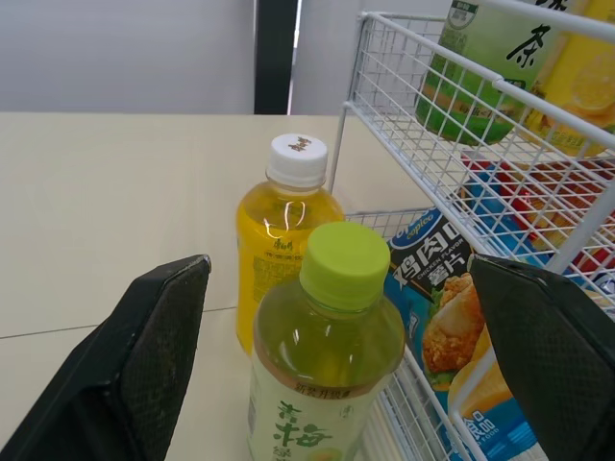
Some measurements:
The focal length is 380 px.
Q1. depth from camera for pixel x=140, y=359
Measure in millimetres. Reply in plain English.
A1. It's 62mm away.

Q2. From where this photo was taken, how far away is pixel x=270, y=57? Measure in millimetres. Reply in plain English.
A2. I'd estimate 692mm.

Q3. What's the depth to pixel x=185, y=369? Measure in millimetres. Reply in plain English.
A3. Depth: 82mm.

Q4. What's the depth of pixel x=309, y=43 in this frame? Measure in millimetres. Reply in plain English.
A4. Somewhere near 716mm.

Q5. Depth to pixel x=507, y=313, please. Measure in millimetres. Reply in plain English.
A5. Roughly 84mm.

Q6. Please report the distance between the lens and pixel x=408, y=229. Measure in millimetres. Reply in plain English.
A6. Somewhere near 290mm.

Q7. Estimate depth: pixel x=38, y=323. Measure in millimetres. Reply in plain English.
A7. Somewhere near 271mm.

